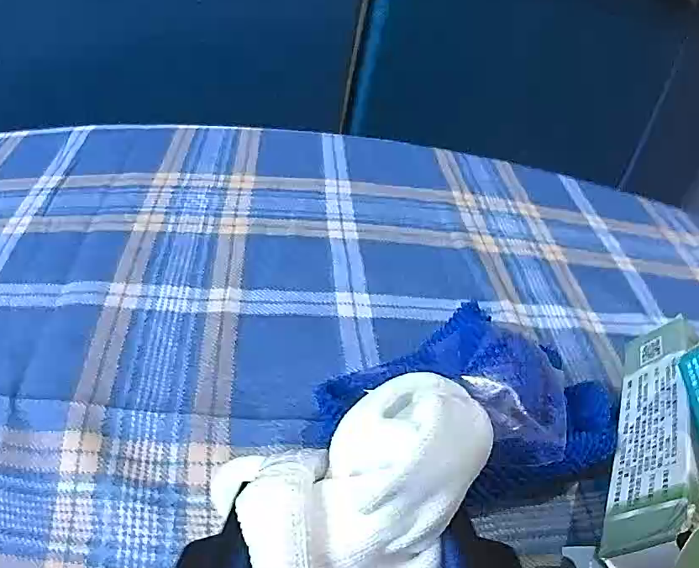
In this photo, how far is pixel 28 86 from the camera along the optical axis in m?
0.355

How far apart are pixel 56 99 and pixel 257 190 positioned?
0.885 ft

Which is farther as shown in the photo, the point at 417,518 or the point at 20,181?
the point at 20,181

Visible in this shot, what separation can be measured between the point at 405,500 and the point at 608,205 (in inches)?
11.37

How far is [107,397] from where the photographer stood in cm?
14.4

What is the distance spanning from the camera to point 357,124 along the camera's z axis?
1.678 feet

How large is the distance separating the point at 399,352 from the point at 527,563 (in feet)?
0.271

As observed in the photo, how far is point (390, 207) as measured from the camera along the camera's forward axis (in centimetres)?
25.1

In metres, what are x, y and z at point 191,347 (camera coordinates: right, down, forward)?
(-0.052, 0.020, 0.165)

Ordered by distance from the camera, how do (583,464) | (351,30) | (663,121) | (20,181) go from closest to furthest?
1. (583,464)
2. (20,181)
3. (351,30)
4. (663,121)

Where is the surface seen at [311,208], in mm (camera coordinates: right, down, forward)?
(-18, -35, 239)

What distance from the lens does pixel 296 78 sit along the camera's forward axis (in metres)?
0.456

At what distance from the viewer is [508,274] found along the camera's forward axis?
0.224 m

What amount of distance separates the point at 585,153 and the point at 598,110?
6.8 cm

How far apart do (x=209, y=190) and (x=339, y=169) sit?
7.1 centimetres

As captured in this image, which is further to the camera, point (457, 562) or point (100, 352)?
point (100, 352)

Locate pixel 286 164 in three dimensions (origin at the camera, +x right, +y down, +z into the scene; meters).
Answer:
(-0.033, -0.064, 0.269)

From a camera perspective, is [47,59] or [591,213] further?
[47,59]

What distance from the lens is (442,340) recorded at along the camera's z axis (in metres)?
0.146

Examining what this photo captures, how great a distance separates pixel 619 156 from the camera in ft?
2.229

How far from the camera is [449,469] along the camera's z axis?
87mm

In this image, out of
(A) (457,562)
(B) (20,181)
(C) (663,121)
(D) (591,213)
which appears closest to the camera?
(A) (457,562)

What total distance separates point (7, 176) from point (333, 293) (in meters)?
0.198
